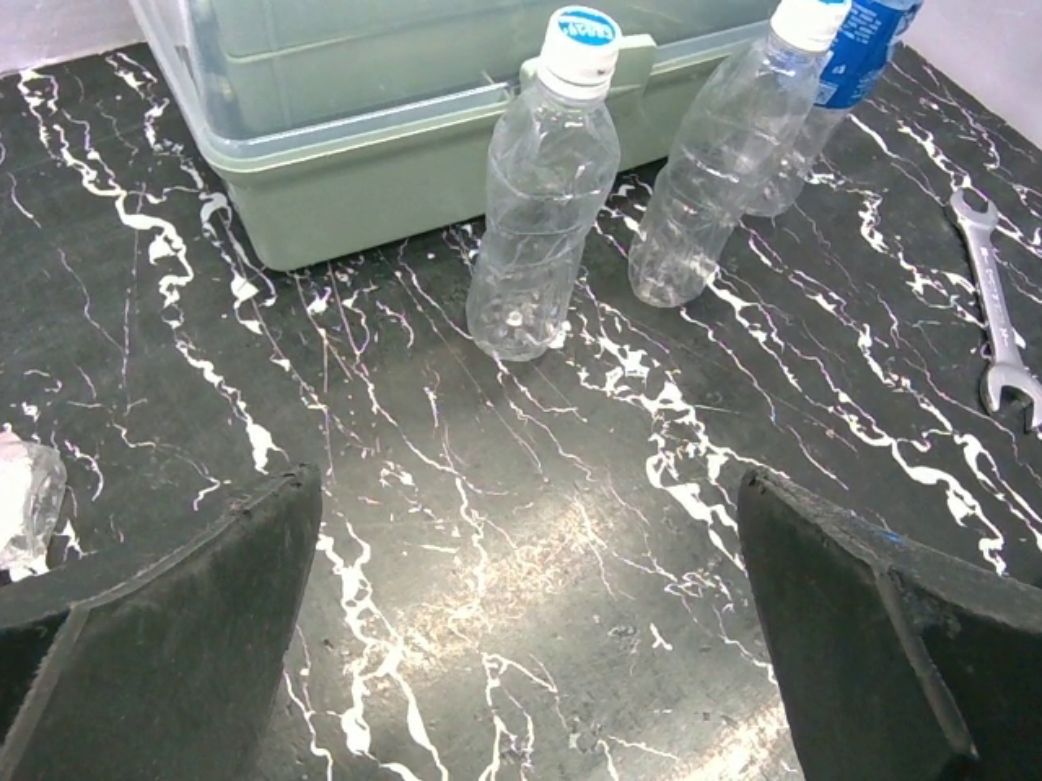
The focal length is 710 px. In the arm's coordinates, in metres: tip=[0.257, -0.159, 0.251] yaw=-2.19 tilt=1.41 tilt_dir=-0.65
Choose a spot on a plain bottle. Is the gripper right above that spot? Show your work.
Plain bottle: at (552, 153)
Going straight down, the gripper lands at: (454, 668)
Offset right in the image ≈ 0.022 m
Offset up in the image ≈ 0.188 m
Image right, in the arm's axes = (cos(yaw), sin(yaw)) = (cos(-2.19), sin(-2.19)) = (-0.580, -0.814)
Image up, in the arm's axes = (-sin(yaw), cos(yaw)) = (0.814, -0.580)
Move = offset right · image right + offset up · image up = 0.022 · (-0.580, -0.814) + 0.188 · (0.814, -0.580) = (0.140, -0.127) m
Goal = tip + move = (0.257, -0.159) + (0.140, -0.127) = (0.397, -0.286) m
Length of the move = √(0.140² + (-0.127)²) = 0.189 m
Lined up (within 0.02 m)? 0.189 ≥ 0.02, so no
